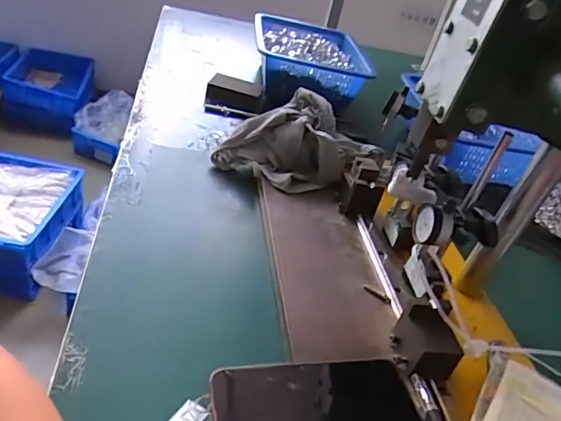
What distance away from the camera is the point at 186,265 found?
0.530 metres

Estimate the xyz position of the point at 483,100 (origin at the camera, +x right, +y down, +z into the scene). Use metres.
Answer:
(0.159, -0.086, 0.378)

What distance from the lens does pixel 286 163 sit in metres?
0.680

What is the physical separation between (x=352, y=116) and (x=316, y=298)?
0.543 meters

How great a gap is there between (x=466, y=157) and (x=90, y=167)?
1.729 m

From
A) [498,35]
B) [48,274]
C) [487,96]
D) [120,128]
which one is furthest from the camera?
[120,128]

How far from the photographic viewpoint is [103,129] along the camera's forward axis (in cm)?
205.6

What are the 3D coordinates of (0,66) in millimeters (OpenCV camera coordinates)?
(-1314, -675, 2271)

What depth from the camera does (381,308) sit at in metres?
0.496

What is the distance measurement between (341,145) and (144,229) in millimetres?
306

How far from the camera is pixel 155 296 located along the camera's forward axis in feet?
1.629

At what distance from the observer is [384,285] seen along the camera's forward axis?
20.46 inches

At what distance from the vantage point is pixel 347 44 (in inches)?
40.09

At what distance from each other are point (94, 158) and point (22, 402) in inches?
77.74

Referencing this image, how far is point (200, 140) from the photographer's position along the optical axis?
0.769 meters

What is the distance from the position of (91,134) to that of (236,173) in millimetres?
1572

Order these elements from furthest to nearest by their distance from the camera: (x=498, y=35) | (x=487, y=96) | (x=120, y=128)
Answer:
(x=120, y=128), (x=487, y=96), (x=498, y=35)

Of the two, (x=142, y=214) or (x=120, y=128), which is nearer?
(x=142, y=214)

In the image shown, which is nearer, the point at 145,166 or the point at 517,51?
the point at 517,51

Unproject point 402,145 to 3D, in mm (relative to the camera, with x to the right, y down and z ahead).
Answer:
(189, -101, 749)

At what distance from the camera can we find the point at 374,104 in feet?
3.026

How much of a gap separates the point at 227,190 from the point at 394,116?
0.269 m

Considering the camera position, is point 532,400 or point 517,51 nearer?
point 517,51
